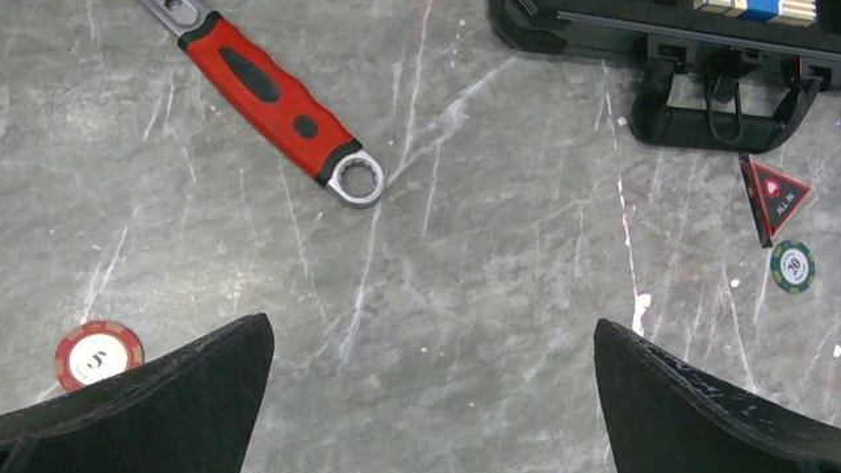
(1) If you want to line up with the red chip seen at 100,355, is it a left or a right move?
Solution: Left.
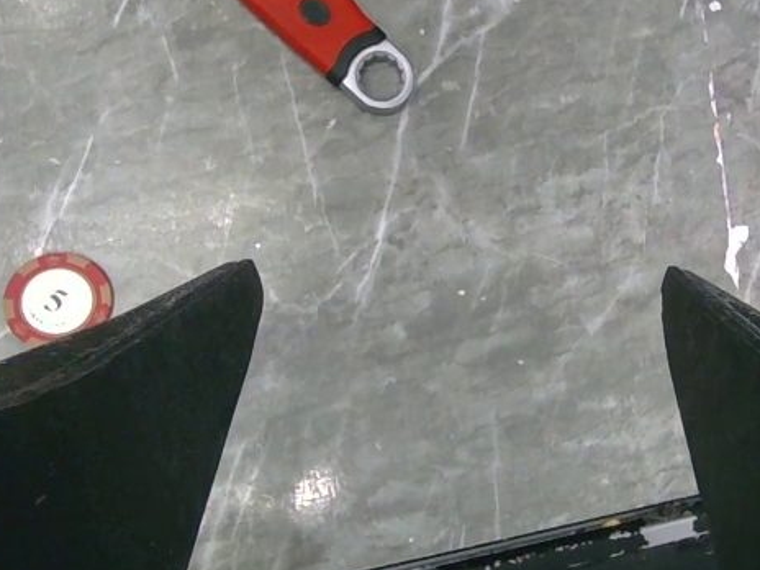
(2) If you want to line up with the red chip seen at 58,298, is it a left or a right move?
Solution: Left.
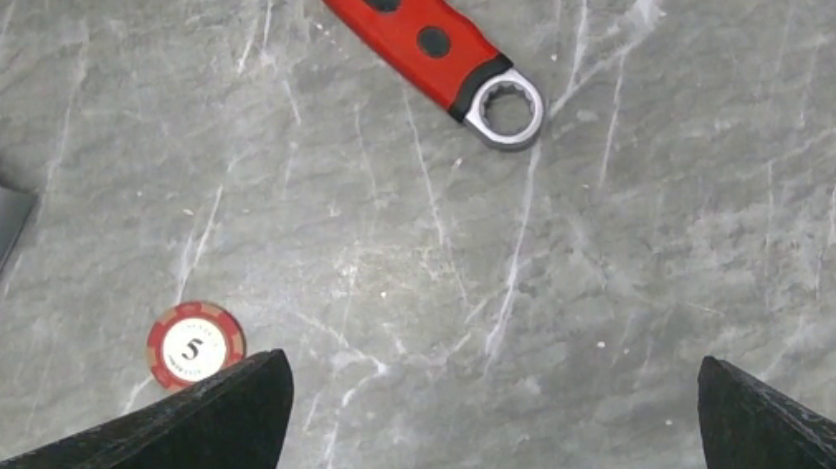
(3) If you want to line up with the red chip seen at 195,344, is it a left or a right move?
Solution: Left.
